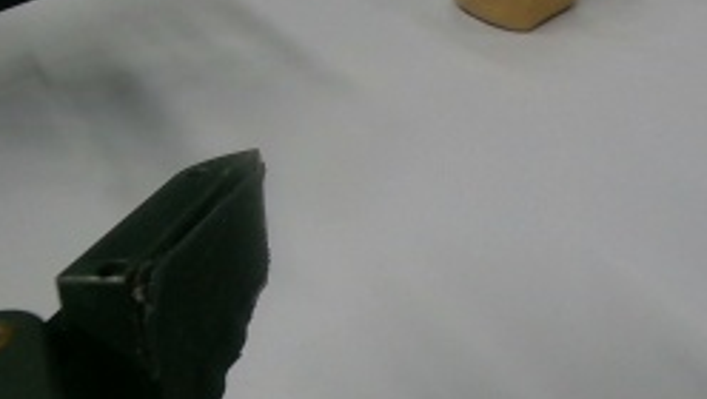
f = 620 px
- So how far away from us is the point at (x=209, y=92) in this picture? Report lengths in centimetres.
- approx. 38.9 cm
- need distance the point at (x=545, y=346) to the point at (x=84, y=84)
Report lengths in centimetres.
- approx. 34.5 cm
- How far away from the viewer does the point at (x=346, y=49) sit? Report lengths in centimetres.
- approx. 39.4 cm
